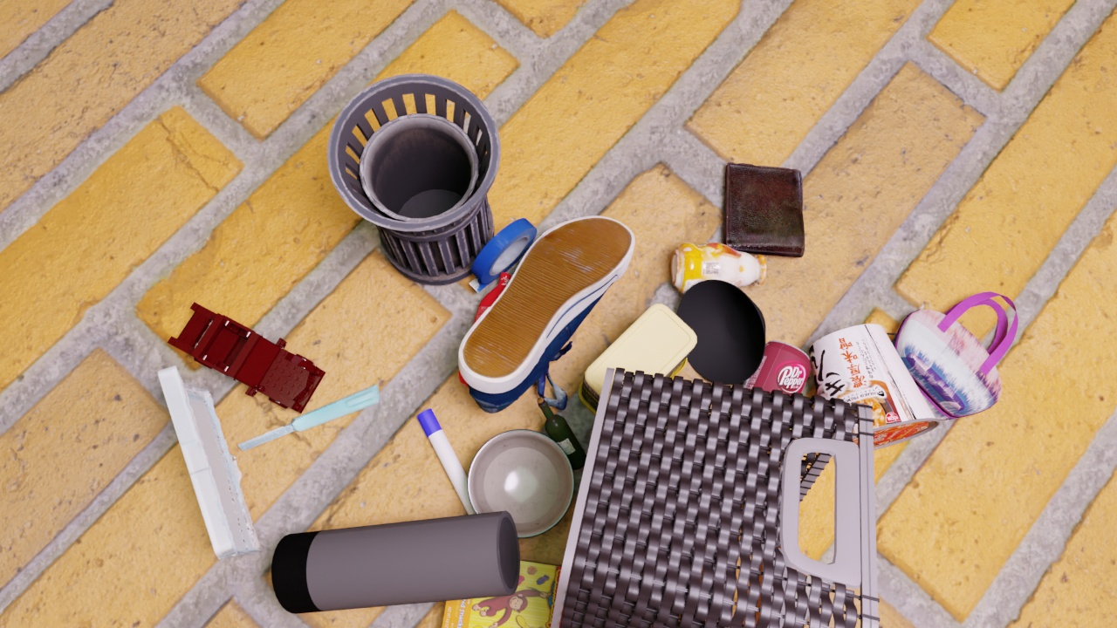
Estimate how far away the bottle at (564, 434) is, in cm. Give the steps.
Opposite edges: (537, 400), (584, 462)
Actual span: about 8.7 cm
Span in the image = sqrt((584 - 537)^2 + (462 - 400)^2) = 78 px
Focal length: about 800 px
Depth = focal length * actual span / span in the image = 800 * 8.7 / 78 = 89.2 cm
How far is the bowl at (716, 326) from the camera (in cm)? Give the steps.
Opposite edges: (720, 280), (720, 383)
Actual span: about 12.0 cm
Span in the image = 383 - 280 = 103 px
Depth = focal length * actual span / span in the image = 800 * 12.0 / 103 = 93.2 cm
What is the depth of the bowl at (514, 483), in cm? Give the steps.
Opposite edges: (520, 429), (520, 537)
Actual span: about 12.0 cm
Span in the image = 537 - 429 = 108 px
Depth = focal length * actual span / span in the image = 800 * 12.0 / 108 = 88.9 cm
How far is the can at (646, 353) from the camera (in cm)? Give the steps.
Opposite edges: (591, 411), (684, 321)
Actual span: about 14.6 cm
Span in the image = sqrt((684 - 591)^2 + (411 - 321)^2) = 129 px
Depth = focal length * actual span / span in the image = 800 * 14.6 / 129 = 90.5 cm
